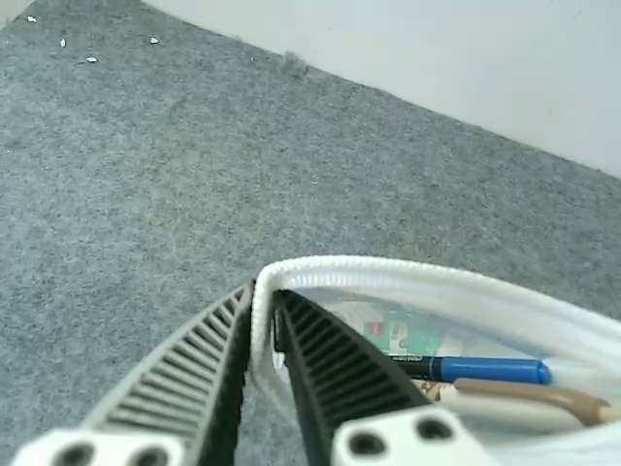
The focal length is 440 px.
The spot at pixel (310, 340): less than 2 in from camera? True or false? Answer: False.
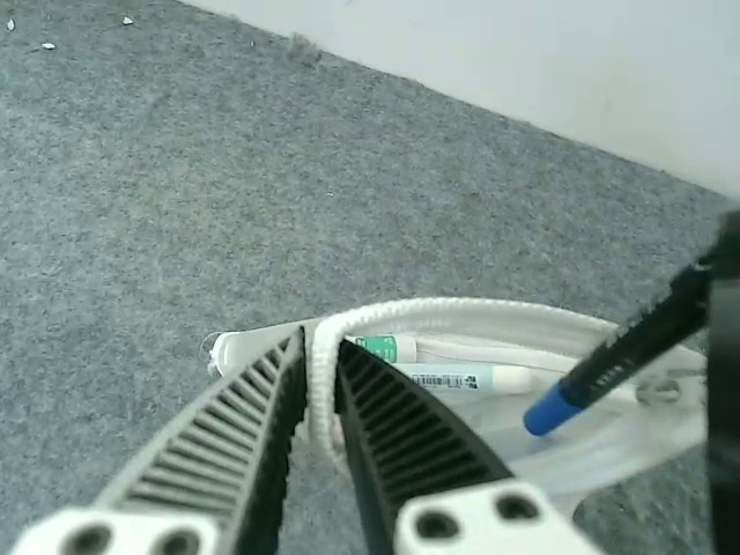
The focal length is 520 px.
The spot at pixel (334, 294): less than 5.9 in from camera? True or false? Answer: False.
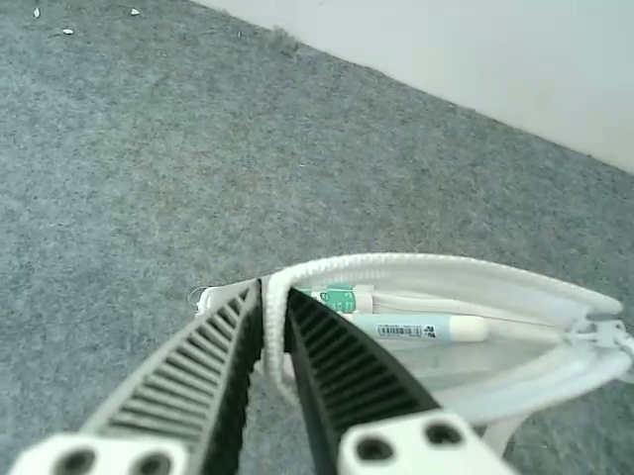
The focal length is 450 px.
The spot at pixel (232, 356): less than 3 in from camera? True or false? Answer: False.
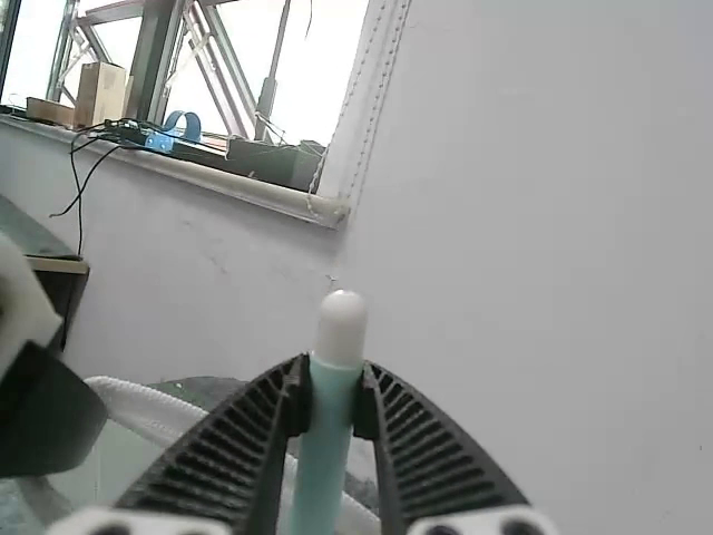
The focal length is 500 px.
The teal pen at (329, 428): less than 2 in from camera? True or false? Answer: False.
